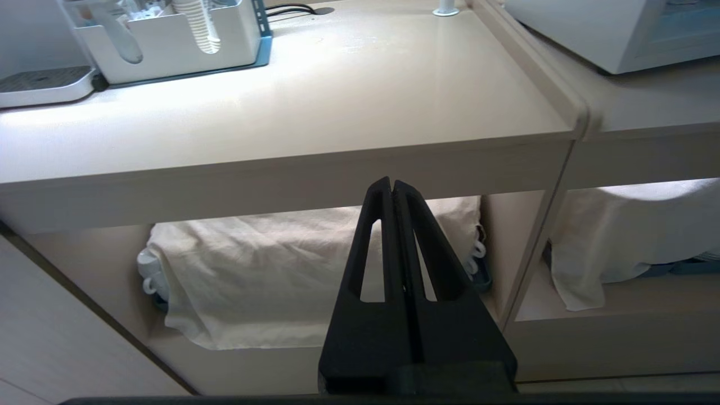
the point at (100, 111) z distance from camera (cm) = 60.8
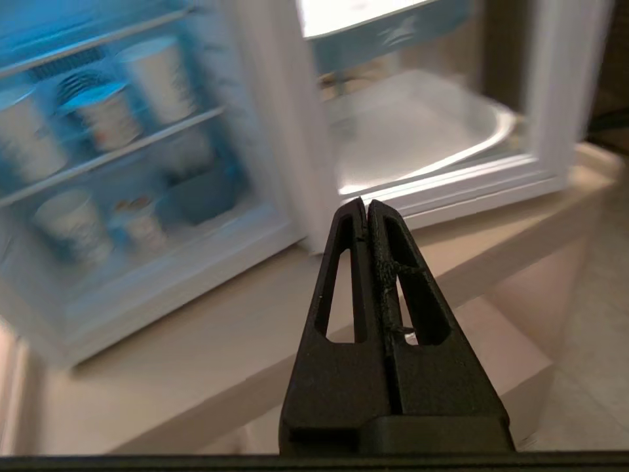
the point at (587, 216) z distance from camera (cm) = 64.6
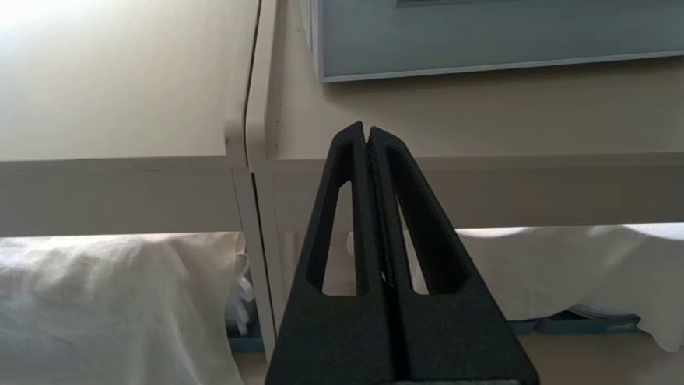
the point at (556, 352) z distance from camera (cm) = 81.8
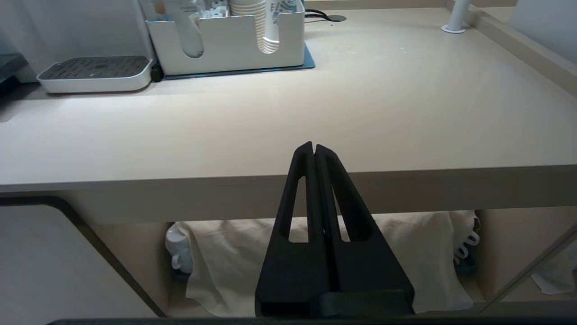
the point at (46, 20) z distance from camera (cm) = 52.5
